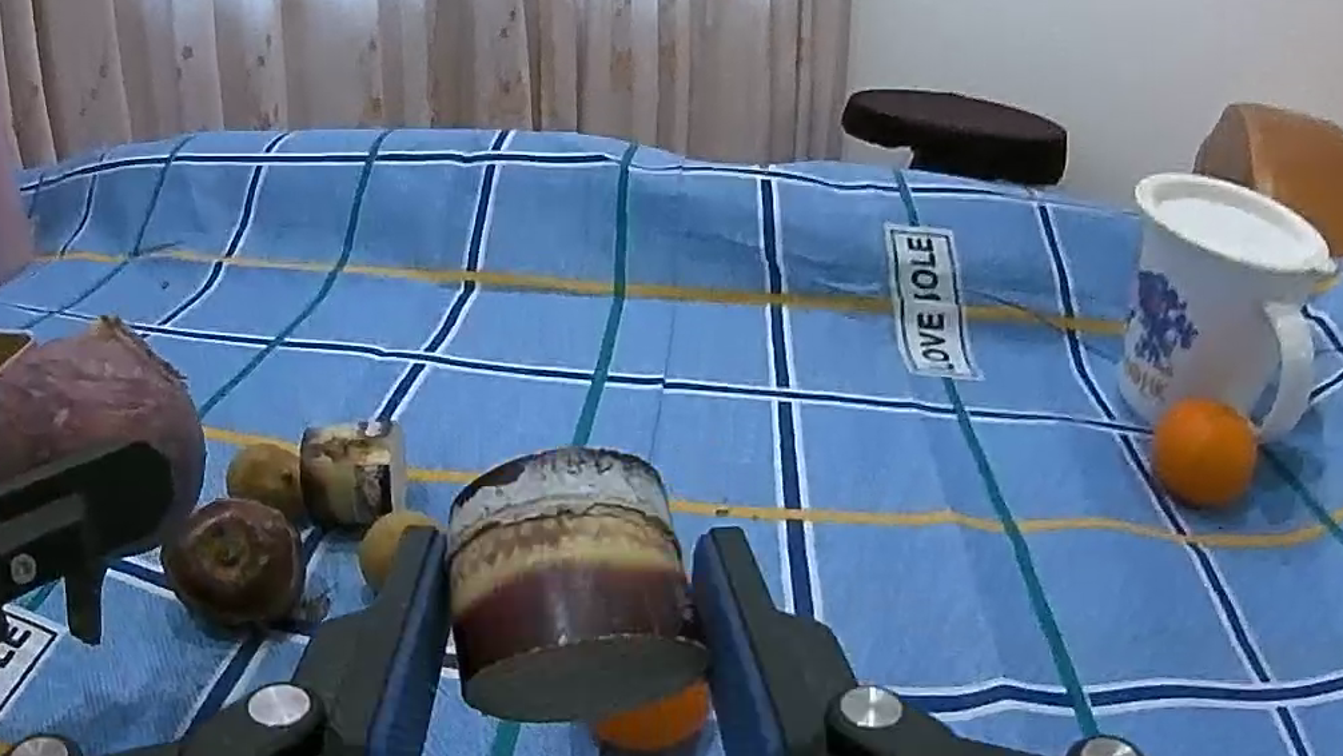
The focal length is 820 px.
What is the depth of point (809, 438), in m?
0.30
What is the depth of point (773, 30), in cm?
209.1
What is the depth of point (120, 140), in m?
1.04
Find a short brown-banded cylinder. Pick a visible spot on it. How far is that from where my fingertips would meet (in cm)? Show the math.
Where the fingertips would meet: pixel (572, 563), depth: about 12.9 cm
Short brown-banded cylinder: pixel (574, 579), depth: about 10.0 cm
Ahead = object depth - fingertip depth = 10.0 - 12.9 = -2.9 cm
Right of the fingertips: about 0.0 cm
Down from the fingertips: about -0.6 cm
Straight-line distance = sqrt(ahead^2 + right^2 + down^2) = sqrt((-2.9)^2 + 0.0^2 + (-0.6)^2) = 3.0 cm
